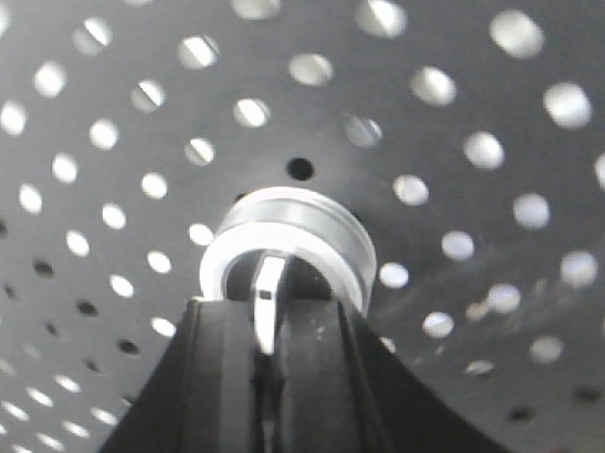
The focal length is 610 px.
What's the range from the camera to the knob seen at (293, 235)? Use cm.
11.5 centimeters
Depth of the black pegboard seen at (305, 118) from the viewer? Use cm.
12.8 centimeters
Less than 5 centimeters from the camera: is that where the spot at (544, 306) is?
no
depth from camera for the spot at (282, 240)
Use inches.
4.6 inches
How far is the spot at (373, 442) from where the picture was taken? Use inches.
2.9 inches
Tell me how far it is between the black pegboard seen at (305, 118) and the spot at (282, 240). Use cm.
2.9 centimeters
